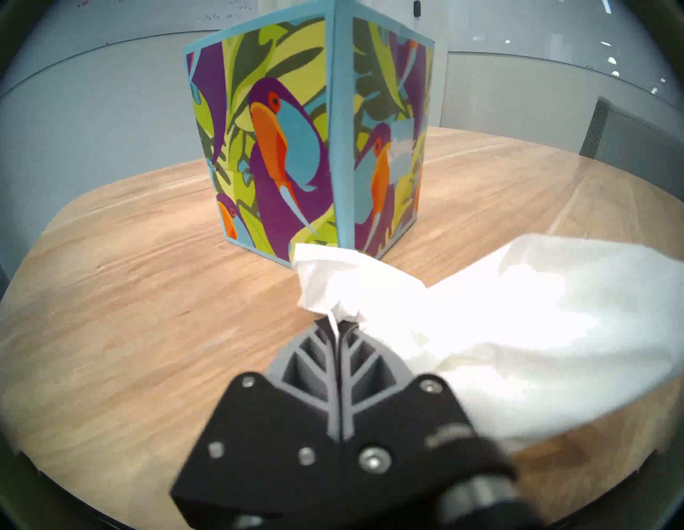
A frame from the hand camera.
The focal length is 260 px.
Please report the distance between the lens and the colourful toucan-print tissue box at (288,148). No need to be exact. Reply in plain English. The colourful toucan-print tissue box at (288,148) has a depth from the camera of 12cm.
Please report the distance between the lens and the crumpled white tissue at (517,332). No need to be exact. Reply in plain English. The crumpled white tissue at (517,332) has a depth from the camera of 11cm.
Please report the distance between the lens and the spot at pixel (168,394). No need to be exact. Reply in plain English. The spot at pixel (168,394) has a depth from the camera of 9cm.
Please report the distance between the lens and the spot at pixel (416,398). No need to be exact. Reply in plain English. The spot at pixel (416,398) has a depth from the camera of 7cm.
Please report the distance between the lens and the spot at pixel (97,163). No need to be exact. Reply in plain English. The spot at pixel (97,163) has a depth from the camera of 116cm.
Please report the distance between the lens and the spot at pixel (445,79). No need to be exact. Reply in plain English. The spot at pixel (445,79) has a depth from the camera of 217cm.
